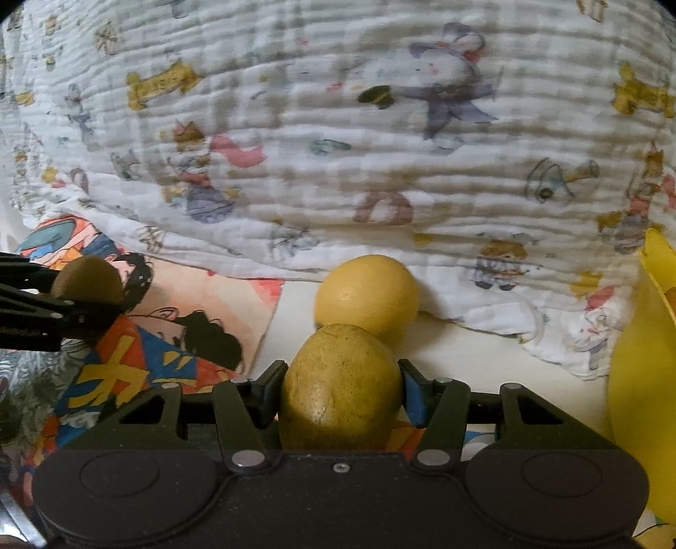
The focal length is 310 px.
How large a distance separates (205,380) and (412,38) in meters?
0.216

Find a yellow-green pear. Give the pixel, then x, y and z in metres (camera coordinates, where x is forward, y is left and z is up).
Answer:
[340,397], at (0.104, 0.001, -0.036)

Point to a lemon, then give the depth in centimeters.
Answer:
(367, 291), 16.6 centimeters

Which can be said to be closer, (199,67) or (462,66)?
(462,66)

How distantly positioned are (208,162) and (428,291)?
0.175m

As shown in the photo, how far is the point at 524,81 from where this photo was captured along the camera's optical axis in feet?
0.372

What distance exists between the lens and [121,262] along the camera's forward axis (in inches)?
9.31

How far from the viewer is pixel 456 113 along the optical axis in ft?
0.451

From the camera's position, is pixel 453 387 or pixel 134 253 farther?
pixel 134 253

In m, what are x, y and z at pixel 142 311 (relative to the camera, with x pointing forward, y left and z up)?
(0.205, 0.151, -0.015)

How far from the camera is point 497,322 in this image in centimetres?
19.9

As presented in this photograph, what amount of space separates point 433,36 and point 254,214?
0.161 metres

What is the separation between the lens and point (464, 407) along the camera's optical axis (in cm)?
7.9

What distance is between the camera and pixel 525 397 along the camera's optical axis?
7.8 cm

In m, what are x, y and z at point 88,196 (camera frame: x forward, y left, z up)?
(0.245, 0.270, 0.101)

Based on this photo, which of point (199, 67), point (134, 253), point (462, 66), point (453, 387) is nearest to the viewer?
point (453, 387)

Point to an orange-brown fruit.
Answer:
[670, 295]

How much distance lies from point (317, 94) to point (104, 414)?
21.9 centimetres

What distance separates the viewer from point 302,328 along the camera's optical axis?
0.669 ft

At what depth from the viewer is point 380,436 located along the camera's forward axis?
10.7 centimetres

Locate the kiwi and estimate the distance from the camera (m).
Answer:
[86, 278], 0.168 m

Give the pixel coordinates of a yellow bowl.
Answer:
[642, 380]
